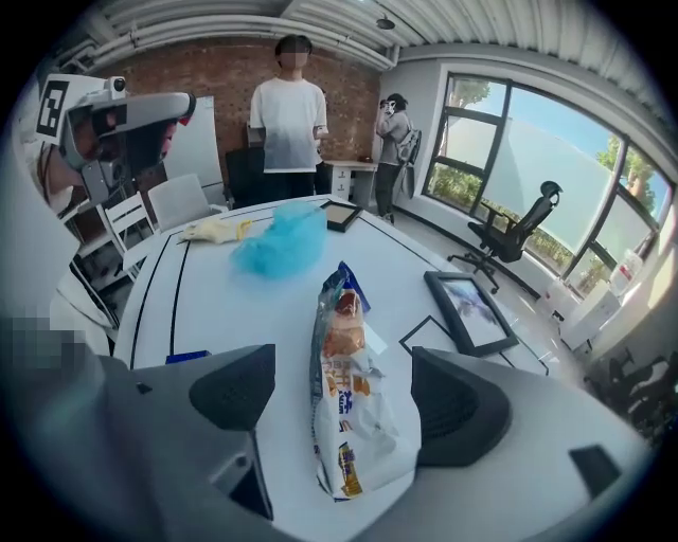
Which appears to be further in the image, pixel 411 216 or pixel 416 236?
pixel 411 216

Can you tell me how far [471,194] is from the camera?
190.1cm

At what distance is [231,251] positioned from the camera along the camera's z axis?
0.928 ft

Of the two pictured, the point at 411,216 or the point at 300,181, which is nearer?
the point at 300,181

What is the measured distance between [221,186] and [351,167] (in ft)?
5.56

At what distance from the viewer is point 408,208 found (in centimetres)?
263.1

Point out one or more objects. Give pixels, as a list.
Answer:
- person [287, 116]

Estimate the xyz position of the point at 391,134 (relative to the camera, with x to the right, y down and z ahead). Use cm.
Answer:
(59.2, -158.3, 146.9)

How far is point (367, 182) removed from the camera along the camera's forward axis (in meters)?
2.51

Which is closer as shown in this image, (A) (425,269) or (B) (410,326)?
(B) (410,326)

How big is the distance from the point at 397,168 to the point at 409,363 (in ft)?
7.41

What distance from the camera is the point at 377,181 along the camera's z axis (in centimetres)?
197.5

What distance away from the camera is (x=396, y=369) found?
154 millimetres

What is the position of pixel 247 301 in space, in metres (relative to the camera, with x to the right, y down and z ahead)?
(-0.128, 0.040, 0.204)

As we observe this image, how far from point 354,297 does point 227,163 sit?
1.87 m

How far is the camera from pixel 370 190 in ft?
8.37

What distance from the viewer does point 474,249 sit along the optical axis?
6.472 ft

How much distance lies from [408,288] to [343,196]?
2409mm
